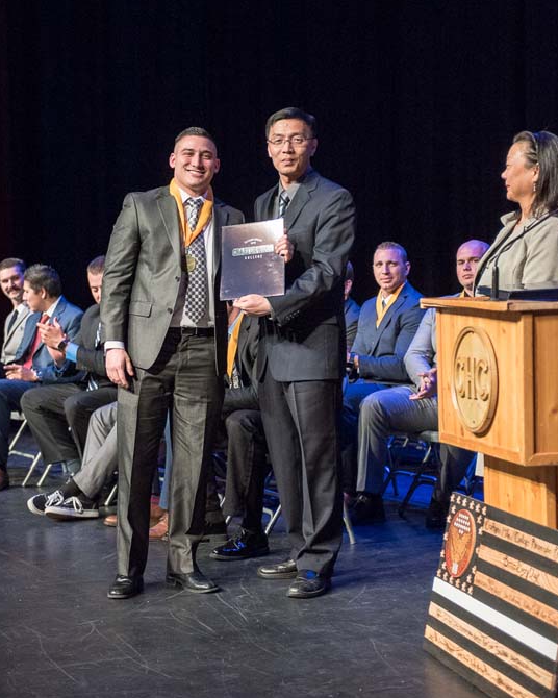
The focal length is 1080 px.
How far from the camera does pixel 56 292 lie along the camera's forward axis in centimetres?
641

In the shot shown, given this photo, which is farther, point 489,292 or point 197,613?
point 197,613

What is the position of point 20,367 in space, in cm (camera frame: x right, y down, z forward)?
(-151, 11, 633)

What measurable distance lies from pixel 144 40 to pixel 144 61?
167mm

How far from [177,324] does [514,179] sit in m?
1.35

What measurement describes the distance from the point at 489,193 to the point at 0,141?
13.8ft

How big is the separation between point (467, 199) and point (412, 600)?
3568 millimetres

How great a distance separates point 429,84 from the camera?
686 cm

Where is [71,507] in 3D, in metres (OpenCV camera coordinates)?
(-1.03, 0.79, 5.38)

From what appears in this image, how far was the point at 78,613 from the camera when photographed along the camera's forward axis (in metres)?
3.68

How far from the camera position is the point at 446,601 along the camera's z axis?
3062 mm

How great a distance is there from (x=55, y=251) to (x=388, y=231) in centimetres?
288

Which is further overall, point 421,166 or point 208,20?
point 208,20

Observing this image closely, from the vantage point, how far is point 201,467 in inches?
155

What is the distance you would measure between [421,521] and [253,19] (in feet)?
14.4

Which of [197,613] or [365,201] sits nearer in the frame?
[197,613]

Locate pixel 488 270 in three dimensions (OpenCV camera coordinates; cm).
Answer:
(61, -23, 317)

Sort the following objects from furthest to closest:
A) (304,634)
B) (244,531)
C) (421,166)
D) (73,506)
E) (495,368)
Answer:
(421,166) > (73,506) > (244,531) > (304,634) > (495,368)

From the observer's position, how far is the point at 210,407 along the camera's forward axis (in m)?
3.95

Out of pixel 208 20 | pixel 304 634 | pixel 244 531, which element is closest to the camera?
pixel 304 634

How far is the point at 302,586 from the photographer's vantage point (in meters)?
3.83

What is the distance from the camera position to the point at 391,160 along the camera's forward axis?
7.34 m

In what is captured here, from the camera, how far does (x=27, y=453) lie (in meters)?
7.39
